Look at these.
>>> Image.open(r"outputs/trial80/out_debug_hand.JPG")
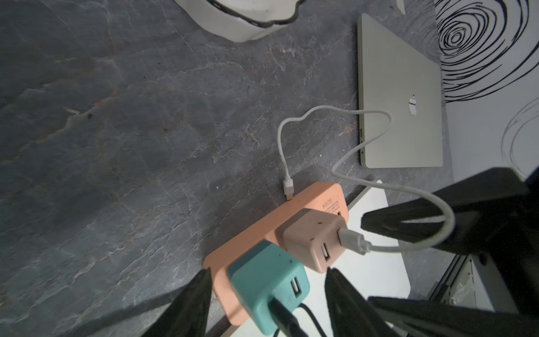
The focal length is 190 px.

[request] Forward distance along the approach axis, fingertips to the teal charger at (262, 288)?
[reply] 0.7 cm.
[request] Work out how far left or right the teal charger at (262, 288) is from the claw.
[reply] 0.3 cm to the left.
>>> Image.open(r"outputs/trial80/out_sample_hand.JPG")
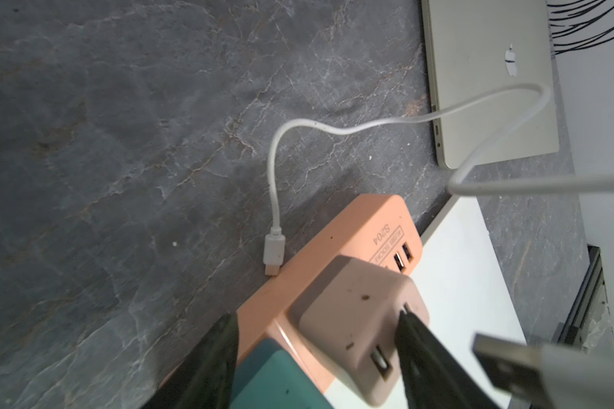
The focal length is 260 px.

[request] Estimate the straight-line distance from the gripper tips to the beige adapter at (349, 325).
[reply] 1.3 cm.
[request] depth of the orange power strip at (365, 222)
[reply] 15.3 cm.
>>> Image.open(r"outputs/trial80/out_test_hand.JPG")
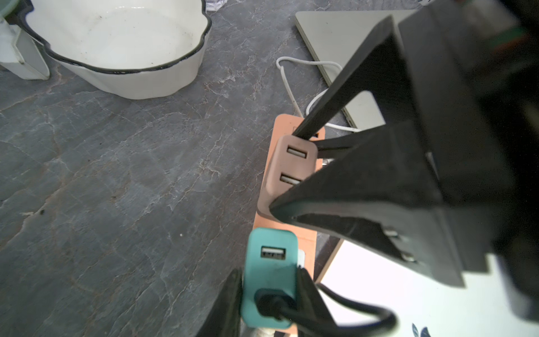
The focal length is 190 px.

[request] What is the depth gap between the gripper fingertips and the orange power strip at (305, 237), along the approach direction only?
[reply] 4.2 cm.
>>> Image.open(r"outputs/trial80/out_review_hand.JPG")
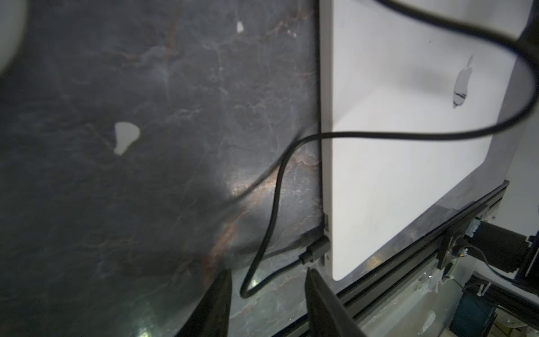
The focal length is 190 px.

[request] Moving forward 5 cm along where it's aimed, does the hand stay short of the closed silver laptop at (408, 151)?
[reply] Yes.
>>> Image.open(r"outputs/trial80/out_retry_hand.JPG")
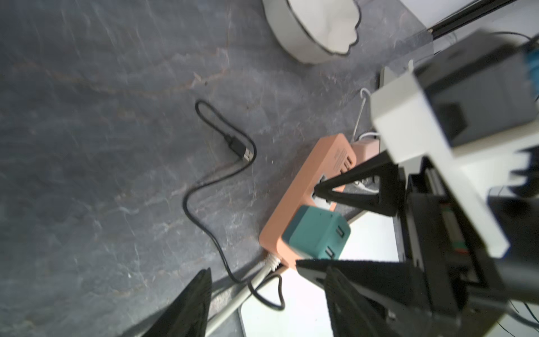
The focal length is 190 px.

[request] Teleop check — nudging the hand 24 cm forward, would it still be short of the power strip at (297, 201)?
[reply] No.
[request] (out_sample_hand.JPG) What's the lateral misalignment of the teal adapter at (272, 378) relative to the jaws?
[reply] 1.6 cm to the left.
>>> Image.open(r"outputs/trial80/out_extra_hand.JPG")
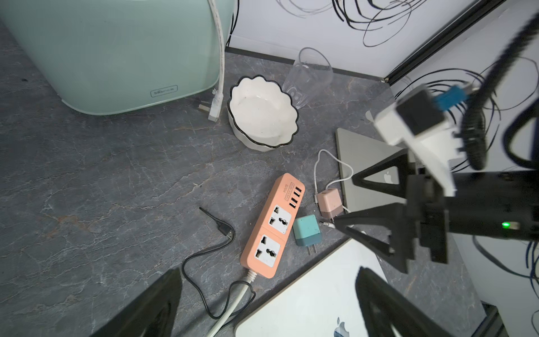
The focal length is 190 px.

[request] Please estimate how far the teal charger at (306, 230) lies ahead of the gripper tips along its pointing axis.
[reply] 18.3 cm.
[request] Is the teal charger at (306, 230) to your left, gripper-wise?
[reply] No.
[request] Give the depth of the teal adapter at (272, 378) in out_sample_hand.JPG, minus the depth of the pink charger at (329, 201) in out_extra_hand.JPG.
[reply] -26.4 cm.
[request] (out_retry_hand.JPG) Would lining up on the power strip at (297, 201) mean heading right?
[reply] Yes.
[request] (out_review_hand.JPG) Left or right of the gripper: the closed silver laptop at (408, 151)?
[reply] Right.
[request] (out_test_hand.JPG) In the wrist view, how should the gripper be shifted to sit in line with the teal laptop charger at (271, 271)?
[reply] 0.2 cm to the right, 0.8 cm up.
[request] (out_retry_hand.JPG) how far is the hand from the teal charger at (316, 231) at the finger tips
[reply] 7.2 cm.
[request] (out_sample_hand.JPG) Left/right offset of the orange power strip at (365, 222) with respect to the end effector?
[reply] 2.9 cm to the right.
